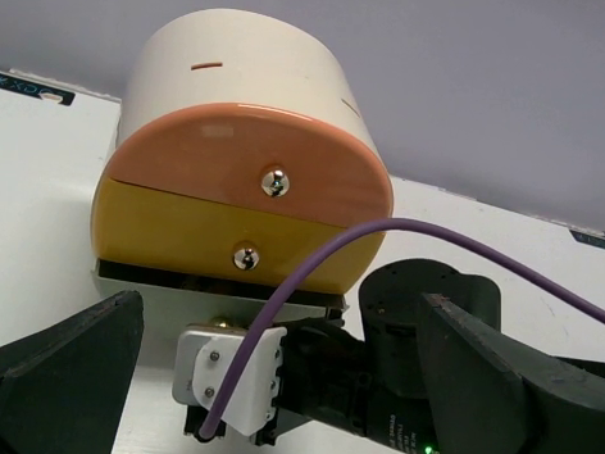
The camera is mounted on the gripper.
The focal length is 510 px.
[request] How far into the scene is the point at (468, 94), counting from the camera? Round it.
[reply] 30 in
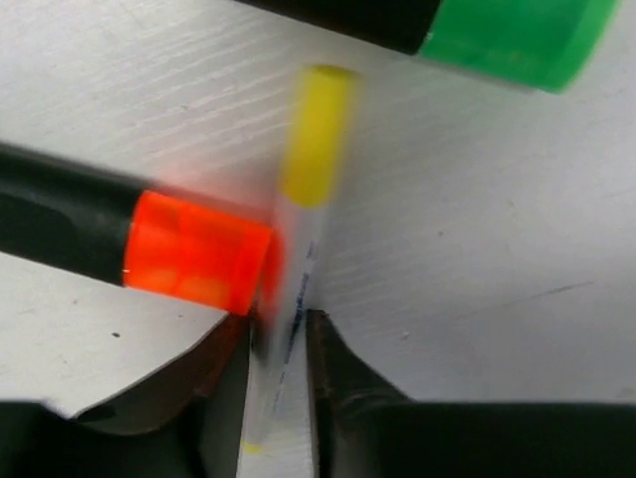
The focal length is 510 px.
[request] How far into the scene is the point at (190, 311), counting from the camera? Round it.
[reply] 6 in
